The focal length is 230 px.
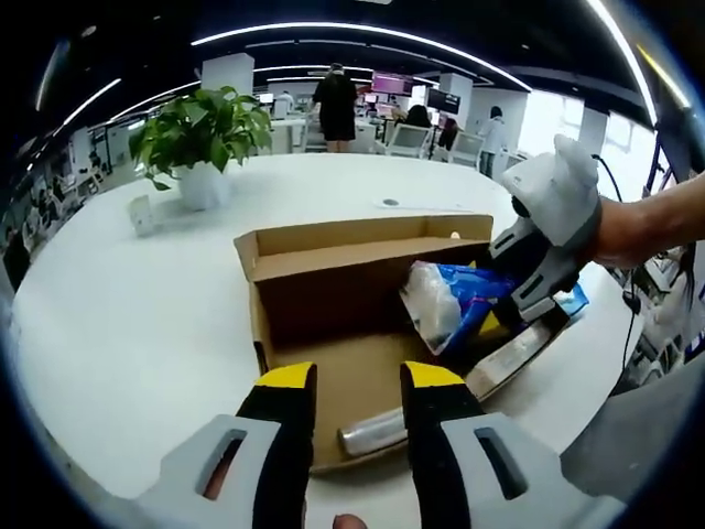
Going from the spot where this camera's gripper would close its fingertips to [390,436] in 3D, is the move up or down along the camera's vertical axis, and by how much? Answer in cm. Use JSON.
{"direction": "down", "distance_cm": 8.6}

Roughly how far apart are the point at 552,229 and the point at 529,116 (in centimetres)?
617.8

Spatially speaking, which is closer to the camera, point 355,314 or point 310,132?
point 355,314

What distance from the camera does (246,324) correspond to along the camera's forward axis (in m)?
0.25

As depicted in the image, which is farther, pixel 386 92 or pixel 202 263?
pixel 386 92

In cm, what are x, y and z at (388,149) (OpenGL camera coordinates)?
(30.7, 126.5, -238.6)

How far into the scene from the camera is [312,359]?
22.3cm

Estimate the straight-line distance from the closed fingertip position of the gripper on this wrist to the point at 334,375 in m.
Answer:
0.11

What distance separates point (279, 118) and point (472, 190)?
5.08m

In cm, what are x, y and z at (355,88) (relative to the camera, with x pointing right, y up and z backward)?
(-6.6, 204.4, -219.2)

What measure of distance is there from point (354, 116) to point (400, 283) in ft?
9.33

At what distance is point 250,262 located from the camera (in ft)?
0.72

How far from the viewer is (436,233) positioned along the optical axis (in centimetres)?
39.3

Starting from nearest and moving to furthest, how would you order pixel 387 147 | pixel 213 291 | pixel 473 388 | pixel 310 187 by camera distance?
pixel 473 388
pixel 213 291
pixel 310 187
pixel 387 147

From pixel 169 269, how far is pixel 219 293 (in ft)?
0.46

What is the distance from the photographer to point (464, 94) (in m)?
4.80

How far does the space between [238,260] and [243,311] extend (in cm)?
11.1

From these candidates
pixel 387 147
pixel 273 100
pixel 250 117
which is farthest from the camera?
pixel 273 100

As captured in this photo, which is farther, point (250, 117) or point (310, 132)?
point (310, 132)

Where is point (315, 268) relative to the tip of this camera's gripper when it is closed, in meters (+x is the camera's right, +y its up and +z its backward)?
(-0.038, 0.045, -0.081)

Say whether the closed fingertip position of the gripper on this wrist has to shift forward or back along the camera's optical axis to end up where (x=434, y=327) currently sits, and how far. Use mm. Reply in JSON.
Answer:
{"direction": "forward", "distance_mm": 60}

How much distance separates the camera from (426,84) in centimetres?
529.8

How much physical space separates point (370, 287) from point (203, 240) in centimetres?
34.9

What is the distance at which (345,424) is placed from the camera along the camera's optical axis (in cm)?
17.2

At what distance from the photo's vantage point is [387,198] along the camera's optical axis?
58.4cm

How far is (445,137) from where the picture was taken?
296.2cm

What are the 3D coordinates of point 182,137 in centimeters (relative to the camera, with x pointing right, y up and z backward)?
(-35.4, 24.8, -30.8)
